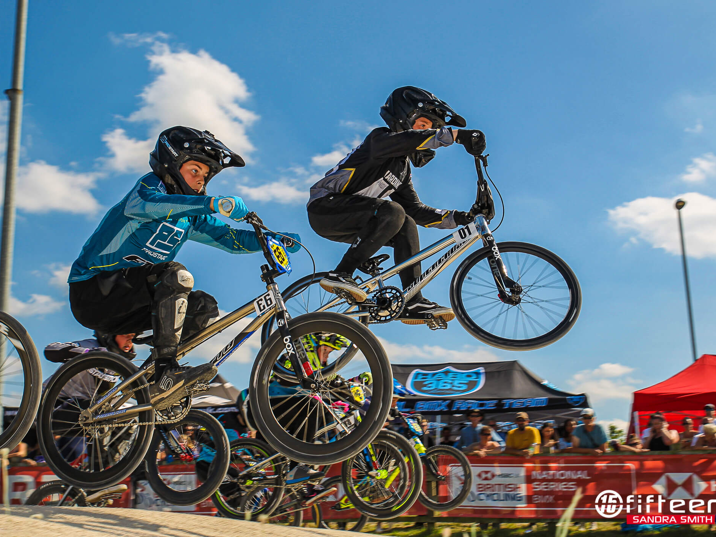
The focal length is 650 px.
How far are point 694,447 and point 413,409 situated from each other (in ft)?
15.3

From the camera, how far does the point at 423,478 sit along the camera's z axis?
7574 mm

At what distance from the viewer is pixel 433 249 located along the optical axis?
5.90 m

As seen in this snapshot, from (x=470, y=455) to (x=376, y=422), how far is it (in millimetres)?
5939

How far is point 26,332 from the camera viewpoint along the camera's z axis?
16.6 feet

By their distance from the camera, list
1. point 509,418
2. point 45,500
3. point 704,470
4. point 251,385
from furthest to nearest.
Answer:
point 509,418 → point 704,470 → point 45,500 → point 251,385

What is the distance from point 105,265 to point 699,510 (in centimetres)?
842

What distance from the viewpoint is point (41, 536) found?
4.15 meters

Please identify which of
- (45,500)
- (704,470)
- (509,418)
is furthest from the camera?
(509,418)

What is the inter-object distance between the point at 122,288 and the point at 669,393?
35.1 feet

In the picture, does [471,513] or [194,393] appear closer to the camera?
[194,393]

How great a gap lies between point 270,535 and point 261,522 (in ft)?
2.29

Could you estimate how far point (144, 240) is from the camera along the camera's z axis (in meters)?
5.38

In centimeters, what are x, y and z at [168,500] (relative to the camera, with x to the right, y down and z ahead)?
(-159, 194, 544)

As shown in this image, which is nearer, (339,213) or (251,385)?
(251,385)

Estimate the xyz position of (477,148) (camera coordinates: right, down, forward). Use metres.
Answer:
(1.07, -1.07, 5.81)

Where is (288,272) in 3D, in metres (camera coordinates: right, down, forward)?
(-0.56, 0.03, 5.22)

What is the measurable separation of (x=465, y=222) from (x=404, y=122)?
120 cm

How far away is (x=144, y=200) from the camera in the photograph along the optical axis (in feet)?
16.9

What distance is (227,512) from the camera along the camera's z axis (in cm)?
731

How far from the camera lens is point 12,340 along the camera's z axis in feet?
16.6

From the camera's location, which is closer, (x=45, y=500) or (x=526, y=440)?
(x=45, y=500)

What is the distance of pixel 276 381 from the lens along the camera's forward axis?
512 cm
